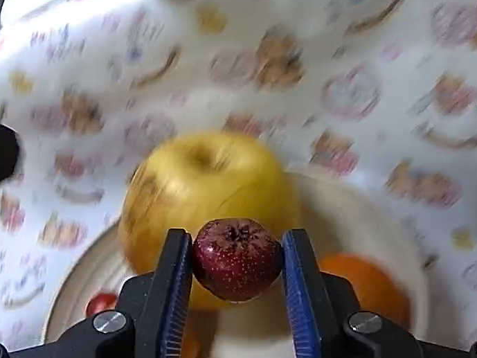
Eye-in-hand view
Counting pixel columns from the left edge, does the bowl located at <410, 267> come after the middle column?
yes

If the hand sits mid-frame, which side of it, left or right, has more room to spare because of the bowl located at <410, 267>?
left

